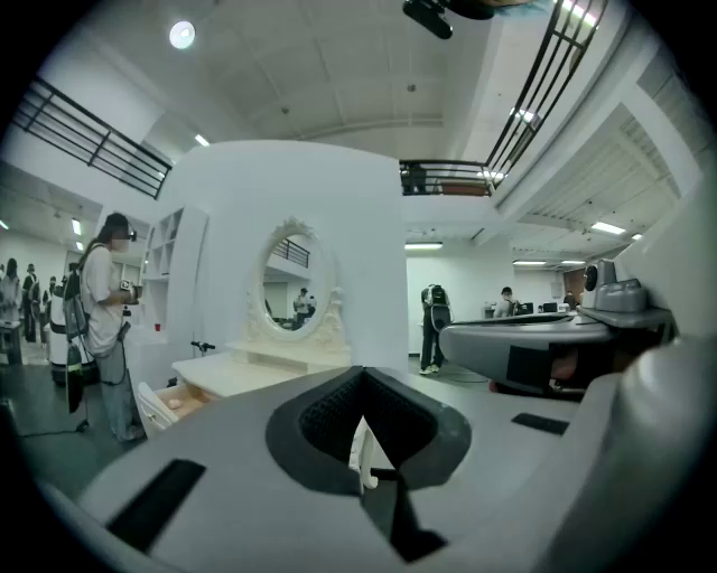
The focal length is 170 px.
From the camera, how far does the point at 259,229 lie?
1061 mm

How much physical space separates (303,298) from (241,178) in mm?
1373

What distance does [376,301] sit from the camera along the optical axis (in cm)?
82.2

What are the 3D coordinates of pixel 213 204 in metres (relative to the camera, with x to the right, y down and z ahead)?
(-1.491, -0.803, 1.292)

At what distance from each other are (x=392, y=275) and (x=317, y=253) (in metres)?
0.448

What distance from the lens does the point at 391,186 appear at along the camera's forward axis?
0.920 meters

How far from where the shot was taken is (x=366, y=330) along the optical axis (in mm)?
805

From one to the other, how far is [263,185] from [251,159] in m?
0.557

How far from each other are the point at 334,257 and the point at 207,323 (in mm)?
1200

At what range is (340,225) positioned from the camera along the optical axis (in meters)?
0.923

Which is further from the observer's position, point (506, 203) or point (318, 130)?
point (318, 130)

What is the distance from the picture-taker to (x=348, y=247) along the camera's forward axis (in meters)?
0.892

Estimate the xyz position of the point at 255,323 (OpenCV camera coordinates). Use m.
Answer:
(-0.647, 0.250, 0.930)

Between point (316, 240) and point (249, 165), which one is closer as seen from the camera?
point (316, 240)

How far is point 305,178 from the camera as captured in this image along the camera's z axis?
3.439 ft

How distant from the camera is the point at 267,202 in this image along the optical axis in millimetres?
1087

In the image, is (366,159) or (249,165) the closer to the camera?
(366,159)

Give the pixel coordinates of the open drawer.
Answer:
[168,401]
